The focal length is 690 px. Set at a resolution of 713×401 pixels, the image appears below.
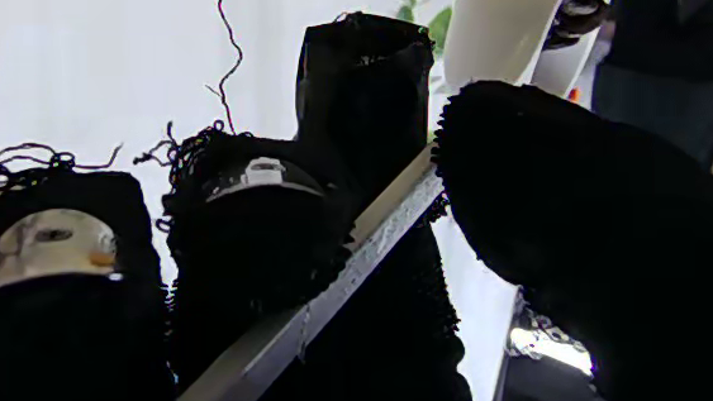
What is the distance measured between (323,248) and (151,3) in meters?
0.512

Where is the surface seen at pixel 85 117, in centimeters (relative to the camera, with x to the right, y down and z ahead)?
(-20.6, -6.3, 49.9)

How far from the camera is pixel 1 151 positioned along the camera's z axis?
0.447 meters

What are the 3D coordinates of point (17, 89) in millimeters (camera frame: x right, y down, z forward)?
(-237, -77, 449)

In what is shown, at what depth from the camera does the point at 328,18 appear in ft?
2.438

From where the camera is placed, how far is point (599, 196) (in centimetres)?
7.9

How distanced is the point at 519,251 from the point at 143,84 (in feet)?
1.663

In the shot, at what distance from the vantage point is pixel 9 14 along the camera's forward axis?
1.433ft

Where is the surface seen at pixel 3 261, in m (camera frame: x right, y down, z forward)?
(-0.035, 0.006, 0.064)

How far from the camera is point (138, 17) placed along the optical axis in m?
0.528

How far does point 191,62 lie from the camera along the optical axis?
0.582 m

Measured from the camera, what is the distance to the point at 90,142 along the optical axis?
0.506 m

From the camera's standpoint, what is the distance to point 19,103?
45.3cm

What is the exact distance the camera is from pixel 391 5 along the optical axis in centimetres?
85.1
